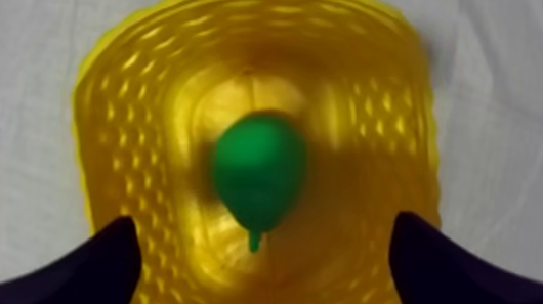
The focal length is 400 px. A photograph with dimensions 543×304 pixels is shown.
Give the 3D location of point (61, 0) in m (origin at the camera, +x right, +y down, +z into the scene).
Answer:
(-0.169, -0.120, 0.271)

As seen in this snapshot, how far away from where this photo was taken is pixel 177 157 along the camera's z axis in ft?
0.875

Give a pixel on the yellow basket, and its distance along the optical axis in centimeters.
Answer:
(130,99), 21.6 centimeters

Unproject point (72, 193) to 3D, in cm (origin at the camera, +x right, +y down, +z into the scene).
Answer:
(-15.4, 3.3, 28.0)

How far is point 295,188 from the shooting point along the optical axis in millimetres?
264

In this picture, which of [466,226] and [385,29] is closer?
[385,29]

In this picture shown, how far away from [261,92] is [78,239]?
18.2 cm

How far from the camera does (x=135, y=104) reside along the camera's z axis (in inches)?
8.79

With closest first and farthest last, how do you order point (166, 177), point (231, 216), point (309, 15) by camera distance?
point (309, 15)
point (166, 177)
point (231, 216)

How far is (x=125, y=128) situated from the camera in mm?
216

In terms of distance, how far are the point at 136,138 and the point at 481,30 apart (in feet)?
0.871

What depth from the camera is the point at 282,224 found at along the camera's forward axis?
0.902 feet

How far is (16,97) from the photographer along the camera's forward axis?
0.275m

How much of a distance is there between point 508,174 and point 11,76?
0.414 m

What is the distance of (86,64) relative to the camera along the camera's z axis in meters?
0.172

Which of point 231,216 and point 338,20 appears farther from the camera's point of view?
point 231,216

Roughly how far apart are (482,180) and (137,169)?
25.0 cm

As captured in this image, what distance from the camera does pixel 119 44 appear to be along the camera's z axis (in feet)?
0.578
